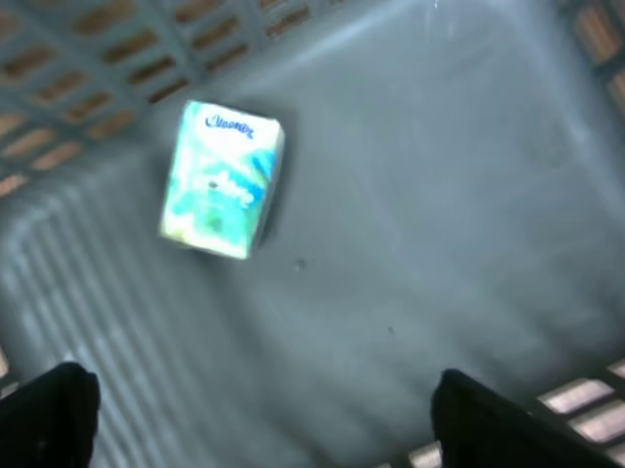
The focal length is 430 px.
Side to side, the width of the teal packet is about 0.054 meters.
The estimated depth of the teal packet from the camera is 0.219 meters.
